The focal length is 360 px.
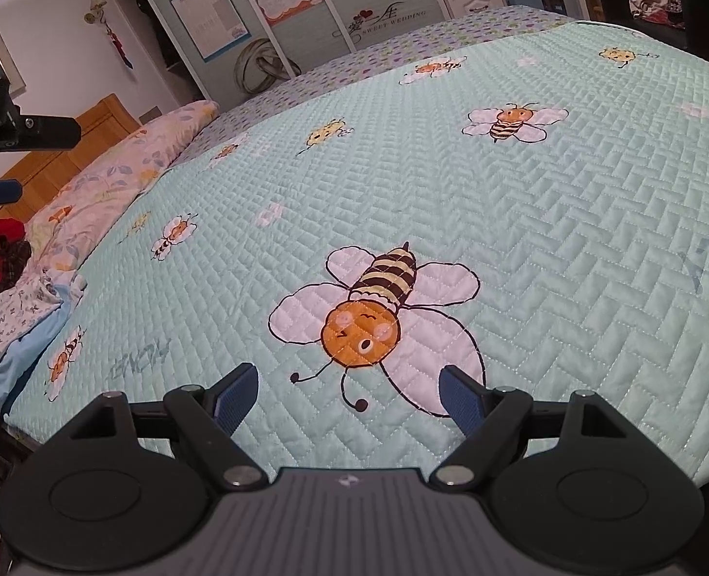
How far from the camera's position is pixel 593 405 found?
0.07 metres

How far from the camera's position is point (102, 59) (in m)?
1.62

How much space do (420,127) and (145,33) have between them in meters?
2.94

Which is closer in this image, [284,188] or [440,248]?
[440,248]

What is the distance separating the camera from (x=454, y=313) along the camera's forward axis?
0.770 ft

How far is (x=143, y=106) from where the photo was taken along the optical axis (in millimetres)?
2023

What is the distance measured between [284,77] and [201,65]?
26.60 inches

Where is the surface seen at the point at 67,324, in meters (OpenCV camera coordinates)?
(-0.636, 0.082, 0.617)

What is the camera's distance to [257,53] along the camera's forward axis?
84.39 inches

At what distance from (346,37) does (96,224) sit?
2.01 m

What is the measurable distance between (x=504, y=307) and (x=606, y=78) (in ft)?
1.48

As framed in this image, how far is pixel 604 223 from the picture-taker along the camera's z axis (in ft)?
0.74

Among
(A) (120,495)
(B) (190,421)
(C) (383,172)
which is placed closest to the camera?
(A) (120,495)

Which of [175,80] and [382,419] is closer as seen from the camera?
[382,419]

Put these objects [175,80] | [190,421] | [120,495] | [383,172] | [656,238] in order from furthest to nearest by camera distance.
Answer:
1. [175,80]
2. [383,172]
3. [656,238]
4. [190,421]
5. [120,495]

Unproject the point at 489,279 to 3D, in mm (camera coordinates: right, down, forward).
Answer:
(94, -6, 242)

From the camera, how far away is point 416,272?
10.97 inches

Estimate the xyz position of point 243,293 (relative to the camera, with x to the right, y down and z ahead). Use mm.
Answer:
(-115, 6, 365)

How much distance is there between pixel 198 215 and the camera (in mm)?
617

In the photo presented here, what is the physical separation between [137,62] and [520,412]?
3033 mm

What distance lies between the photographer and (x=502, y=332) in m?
0.21

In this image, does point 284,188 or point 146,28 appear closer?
point 284,188

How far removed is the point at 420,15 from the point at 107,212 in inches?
85.73
